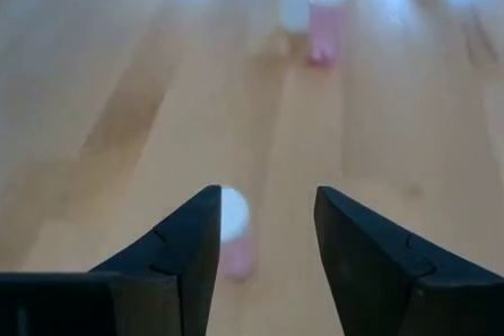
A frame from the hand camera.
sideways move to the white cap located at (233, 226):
Left: 1.2 cm.
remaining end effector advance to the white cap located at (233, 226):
3.9 cm.
